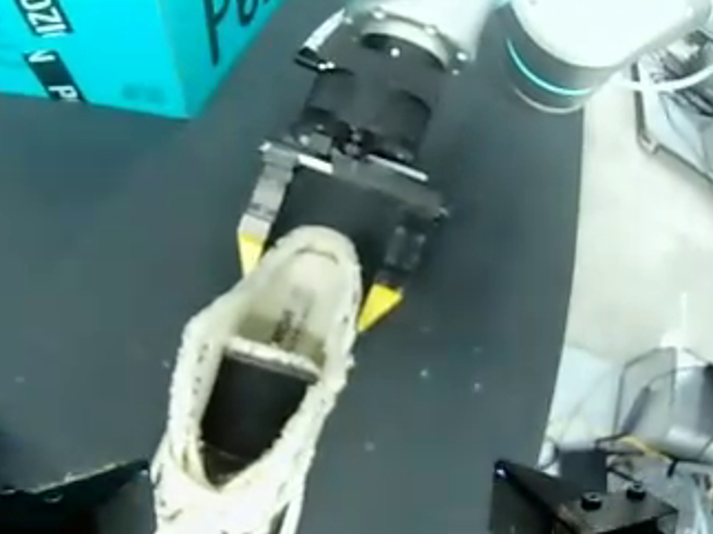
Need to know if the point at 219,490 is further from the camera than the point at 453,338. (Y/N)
N

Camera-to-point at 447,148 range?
0.42 metres

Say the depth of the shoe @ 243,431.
0.24 metres

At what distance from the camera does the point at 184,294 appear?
0.33 metres

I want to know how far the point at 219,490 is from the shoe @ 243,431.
0.04 metres

